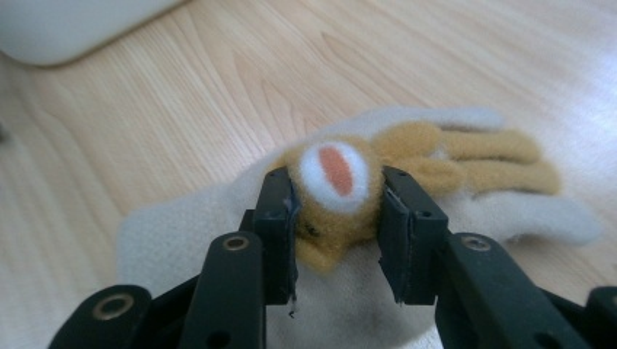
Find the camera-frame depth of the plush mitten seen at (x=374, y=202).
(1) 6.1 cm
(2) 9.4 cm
(2) 9.4 cm
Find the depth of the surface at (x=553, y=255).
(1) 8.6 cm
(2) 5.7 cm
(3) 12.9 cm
(3) 12.9 cm
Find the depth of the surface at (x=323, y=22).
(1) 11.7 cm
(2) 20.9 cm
(2) 20.9 cm
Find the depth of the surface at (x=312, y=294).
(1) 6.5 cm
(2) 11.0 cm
(2) 11.0 cm
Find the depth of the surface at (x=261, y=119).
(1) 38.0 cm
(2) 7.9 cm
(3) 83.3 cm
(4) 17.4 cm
(4) 17.4 cm
